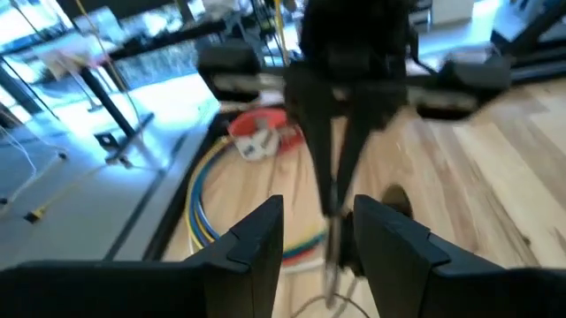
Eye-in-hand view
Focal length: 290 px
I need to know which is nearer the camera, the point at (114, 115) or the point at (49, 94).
The point at (114, 115)

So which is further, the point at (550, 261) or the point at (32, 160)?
The point at (32, 160)

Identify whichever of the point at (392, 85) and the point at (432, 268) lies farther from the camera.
The point at (392, 85)

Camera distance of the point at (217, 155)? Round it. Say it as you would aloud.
Fifty-six centimetres

